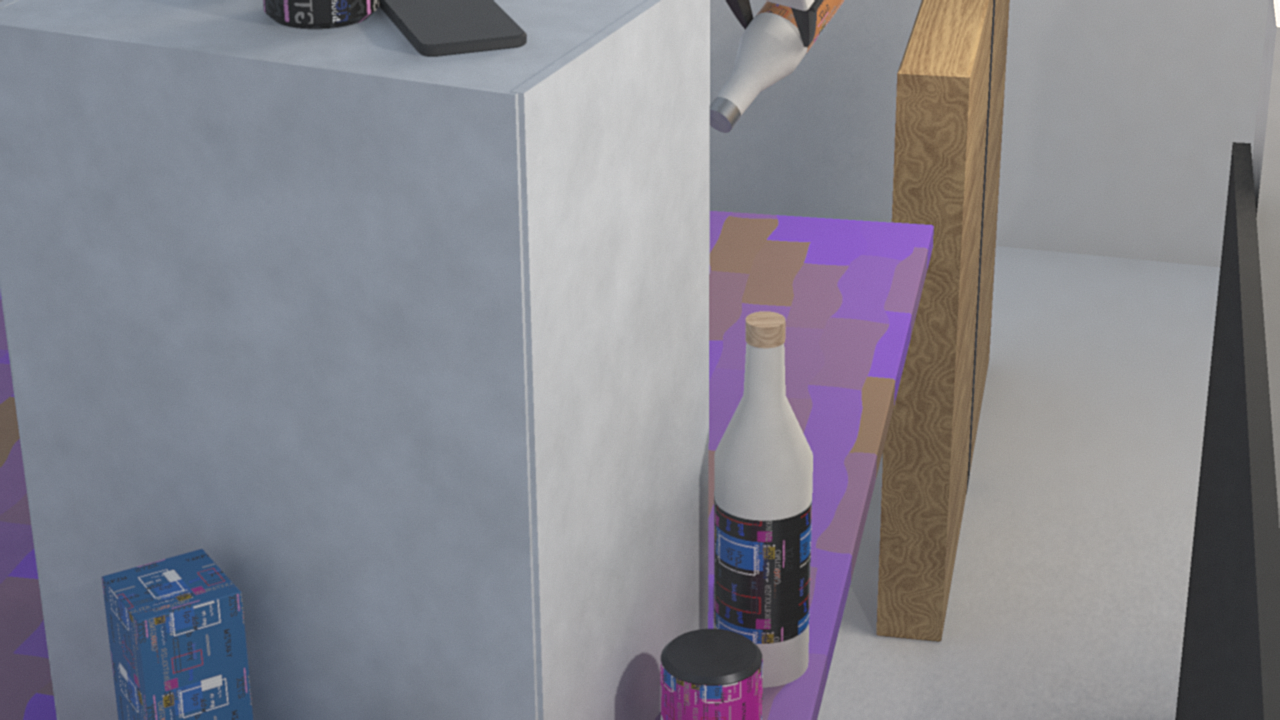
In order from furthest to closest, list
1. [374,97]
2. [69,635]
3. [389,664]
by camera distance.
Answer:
[69,635]
[389,664]
[374,97]

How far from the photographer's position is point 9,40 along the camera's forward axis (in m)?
1.62

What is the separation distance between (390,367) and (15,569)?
2.123ft

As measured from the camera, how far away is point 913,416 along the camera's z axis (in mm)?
3067

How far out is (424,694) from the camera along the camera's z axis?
1696mm

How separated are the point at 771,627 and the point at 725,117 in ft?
1.84

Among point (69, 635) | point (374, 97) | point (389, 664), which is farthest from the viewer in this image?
point (69, 635)

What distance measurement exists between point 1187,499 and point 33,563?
6.458ft

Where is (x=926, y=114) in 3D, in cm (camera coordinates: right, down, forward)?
(34.3, -29.4, 289.6)

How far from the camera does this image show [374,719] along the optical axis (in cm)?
172.5

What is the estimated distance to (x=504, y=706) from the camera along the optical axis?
167.1cm

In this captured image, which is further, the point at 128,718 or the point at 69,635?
the point at 69,635

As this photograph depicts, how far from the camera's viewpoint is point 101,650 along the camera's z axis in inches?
71.27

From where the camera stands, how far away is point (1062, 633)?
3.22 m

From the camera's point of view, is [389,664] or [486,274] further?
[389,664]

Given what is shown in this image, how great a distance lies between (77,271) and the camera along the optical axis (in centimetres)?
167.2

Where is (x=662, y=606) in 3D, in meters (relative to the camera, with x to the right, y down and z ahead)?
(0.017, 0.188, 1.847)

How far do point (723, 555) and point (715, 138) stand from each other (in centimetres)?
268.8

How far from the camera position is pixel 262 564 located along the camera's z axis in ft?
5.61

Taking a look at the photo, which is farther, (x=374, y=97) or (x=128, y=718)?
(x=128, y=718)

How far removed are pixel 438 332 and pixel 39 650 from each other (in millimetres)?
597

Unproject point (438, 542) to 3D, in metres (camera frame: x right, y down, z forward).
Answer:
(-0.136, 0.123, 1.637)

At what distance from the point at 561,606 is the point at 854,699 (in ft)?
4.84
